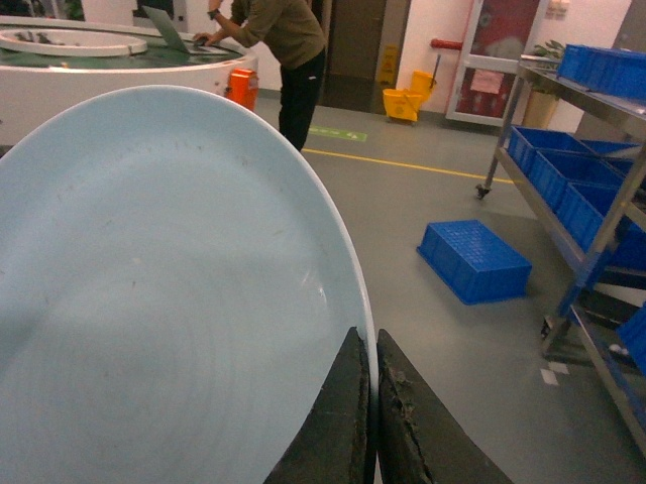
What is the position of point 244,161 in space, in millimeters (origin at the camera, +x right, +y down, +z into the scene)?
(-27, -28, 129)

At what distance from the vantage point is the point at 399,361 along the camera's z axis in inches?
3.26

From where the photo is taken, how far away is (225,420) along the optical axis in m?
0.12

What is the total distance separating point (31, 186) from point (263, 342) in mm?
111

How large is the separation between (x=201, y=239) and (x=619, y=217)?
1476 mm

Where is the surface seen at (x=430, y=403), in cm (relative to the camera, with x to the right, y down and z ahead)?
(1.8, 2.8, 7.3)

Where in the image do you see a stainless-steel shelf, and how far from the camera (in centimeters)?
[613, 224], 128.2 centimeters

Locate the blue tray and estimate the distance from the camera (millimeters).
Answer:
(475, 262), 1809 millimeters

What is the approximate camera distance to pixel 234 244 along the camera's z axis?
0.13m

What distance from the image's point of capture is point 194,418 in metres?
0.12

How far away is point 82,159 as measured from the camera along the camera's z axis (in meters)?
0.15

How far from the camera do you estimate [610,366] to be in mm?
1216

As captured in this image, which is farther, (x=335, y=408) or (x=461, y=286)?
(x=461, y=286)

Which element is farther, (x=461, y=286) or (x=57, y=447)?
(x=461, y=286)

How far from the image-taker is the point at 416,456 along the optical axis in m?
0.06

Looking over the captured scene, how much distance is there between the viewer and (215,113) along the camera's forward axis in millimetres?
128

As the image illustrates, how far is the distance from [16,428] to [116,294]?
5.3cm

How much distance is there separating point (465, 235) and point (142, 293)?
201.8cm

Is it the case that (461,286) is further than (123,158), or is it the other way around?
(461,286)
